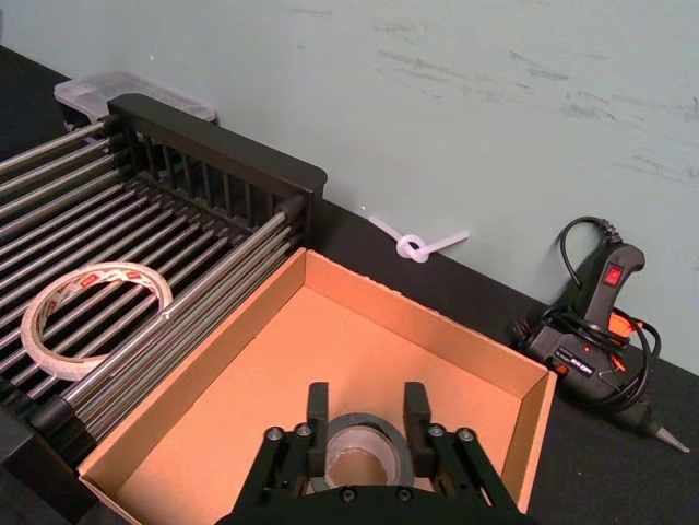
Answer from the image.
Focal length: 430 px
1. Does this frame include the silver tape?
yes
2. Find a black glue gun and give the pixel.
(595, 317)
3. At which pixel can you see any white tape, and how far away, in millimeters?
(99, 317), 302 mm
